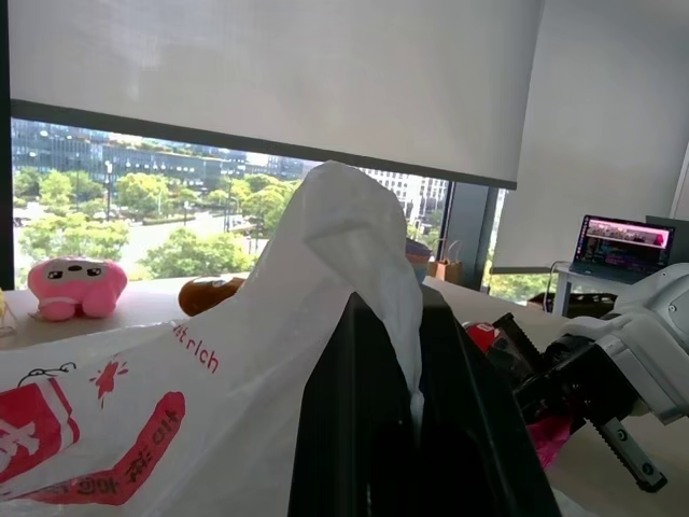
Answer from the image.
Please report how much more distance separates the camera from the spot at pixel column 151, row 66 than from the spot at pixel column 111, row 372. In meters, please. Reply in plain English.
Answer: The distance from the camera to the spot at pixel column 151, row 66 exceeds that to the spot at pixel column 111, row 372 by 0.624 metres.
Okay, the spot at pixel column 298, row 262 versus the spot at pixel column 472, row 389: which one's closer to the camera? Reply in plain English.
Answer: The nearer to the camera, of the spot at pixel column 298, row 262 and the spot at pixel column 472, row 389, is the spot at pixel column 472, row 389.
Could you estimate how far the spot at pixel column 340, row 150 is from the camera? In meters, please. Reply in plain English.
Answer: Judging by eye, the spot at pixel column 340, row 150 is 1.006 metres from the camera.
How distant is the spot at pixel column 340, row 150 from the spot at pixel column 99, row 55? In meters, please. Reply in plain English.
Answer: From the spot at pixel column 99, row 55 to the spot at pixel column 340, row 150 it is 0.506 metres.
